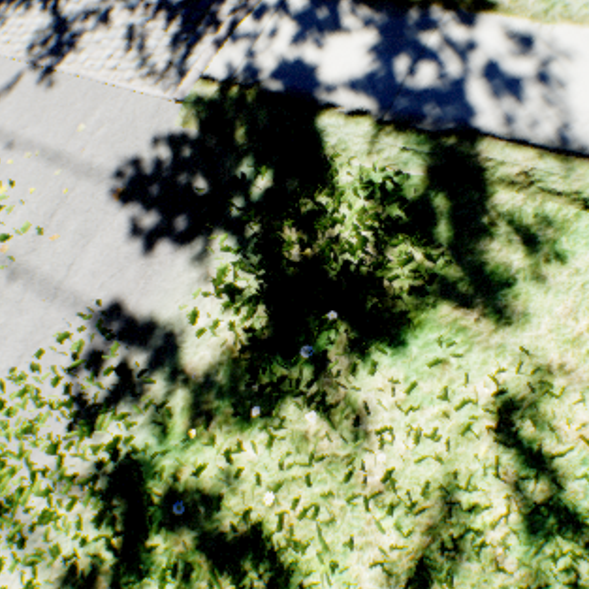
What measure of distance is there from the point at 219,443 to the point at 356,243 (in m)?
1.69

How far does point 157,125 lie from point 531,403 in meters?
4.34

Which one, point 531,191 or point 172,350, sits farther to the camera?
point 172,350

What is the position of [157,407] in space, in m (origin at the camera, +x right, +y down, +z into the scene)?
(-0.97, 0.80, 4.49)

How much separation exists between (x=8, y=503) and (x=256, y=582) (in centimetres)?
205

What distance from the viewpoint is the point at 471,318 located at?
3.85 meters

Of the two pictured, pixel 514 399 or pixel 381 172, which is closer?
pixel 514 399

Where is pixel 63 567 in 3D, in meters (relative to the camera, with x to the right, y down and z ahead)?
(-1.52, 1.81, 4.26)

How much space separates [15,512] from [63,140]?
368 centimetres

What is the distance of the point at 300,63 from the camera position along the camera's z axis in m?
5.40

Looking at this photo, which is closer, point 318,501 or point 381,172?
point 318,501

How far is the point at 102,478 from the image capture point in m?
4.43

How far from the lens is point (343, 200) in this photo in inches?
183

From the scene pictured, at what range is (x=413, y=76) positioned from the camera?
15.8ft

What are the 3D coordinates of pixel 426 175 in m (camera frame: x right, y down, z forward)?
(1.01, -0.91, 4.46)

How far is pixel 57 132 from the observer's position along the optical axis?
651 cm

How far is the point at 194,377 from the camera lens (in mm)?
4500

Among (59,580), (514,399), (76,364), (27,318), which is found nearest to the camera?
(514,399)

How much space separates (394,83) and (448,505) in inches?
129

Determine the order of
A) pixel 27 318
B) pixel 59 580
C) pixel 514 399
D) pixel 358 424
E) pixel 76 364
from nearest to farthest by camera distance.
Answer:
pixel 514 399
pixel 358 424
pixel 59 580
pixel 76 364
pixel 27 318

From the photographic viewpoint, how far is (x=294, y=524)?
3.75 meters

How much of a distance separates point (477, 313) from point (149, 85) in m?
4.26

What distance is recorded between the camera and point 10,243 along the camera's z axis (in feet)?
19.6
